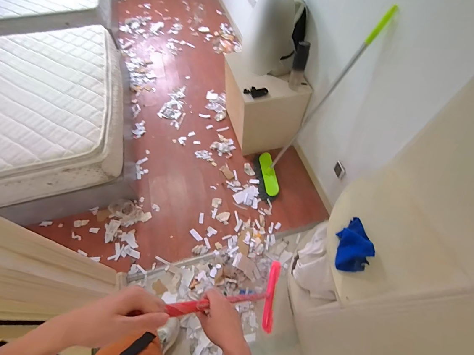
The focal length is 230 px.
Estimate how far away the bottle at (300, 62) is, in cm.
141.7
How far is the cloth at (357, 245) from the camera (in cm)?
79.5
